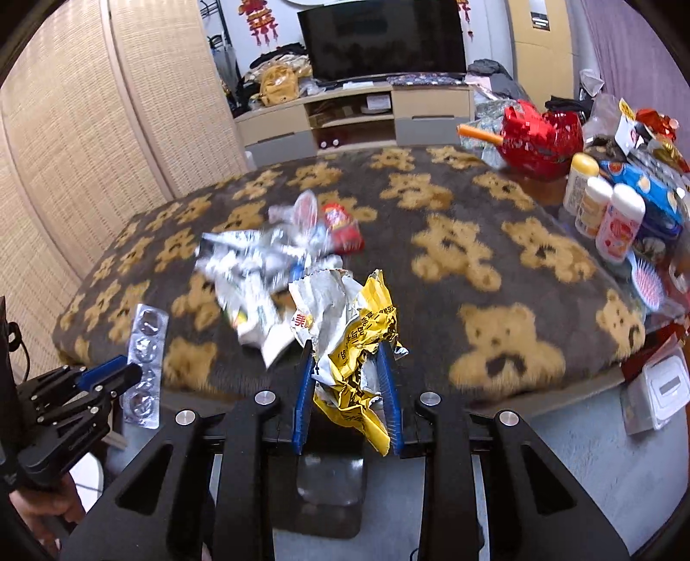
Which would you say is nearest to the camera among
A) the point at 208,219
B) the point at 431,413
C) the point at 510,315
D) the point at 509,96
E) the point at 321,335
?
the point at 431,413

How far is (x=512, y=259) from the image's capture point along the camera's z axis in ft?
0.859

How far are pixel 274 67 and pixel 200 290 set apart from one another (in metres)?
1.638

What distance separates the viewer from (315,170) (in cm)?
52.9

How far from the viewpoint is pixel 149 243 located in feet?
1.593

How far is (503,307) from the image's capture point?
223mm

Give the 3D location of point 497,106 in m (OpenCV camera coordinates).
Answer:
(0.941, -1.084, 1.155)

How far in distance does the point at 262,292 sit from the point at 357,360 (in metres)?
0.189

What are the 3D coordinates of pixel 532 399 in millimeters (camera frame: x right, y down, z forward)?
(170, 104, 177)

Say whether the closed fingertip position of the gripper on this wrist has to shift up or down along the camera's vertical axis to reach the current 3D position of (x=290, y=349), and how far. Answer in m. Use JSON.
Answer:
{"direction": "down", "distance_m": 0.025}

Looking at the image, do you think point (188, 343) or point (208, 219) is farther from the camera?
point (208, 219)

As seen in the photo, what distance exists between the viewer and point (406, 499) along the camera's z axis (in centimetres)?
39.8

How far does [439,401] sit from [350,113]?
5.764 ft

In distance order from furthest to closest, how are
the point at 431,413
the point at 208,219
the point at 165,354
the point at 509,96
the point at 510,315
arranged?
the point at 509,96 → the point at 208,219 → the point at 165,354 → the point at 510,315 → the point at 431,413

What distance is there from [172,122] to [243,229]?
2.449 ft

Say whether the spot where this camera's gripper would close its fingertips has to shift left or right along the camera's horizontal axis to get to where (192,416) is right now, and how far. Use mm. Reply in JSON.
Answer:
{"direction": "left", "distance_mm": 47}

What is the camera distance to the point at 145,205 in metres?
0.718

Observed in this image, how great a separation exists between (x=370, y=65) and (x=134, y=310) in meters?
1.871

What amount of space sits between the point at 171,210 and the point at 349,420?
0.717 m

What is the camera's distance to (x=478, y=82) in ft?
3.860

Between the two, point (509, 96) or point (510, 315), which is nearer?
point (510, 315)

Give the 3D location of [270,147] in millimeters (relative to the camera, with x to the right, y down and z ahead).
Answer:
(-470, -869, 1492)

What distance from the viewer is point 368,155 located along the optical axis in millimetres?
538

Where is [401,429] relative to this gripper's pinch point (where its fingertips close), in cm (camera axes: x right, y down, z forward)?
(1.6, 0.6, -6.1)

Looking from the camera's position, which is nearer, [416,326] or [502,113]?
[416,326]

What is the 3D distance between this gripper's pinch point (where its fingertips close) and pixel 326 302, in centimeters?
2.9

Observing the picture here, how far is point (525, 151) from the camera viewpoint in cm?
34.9
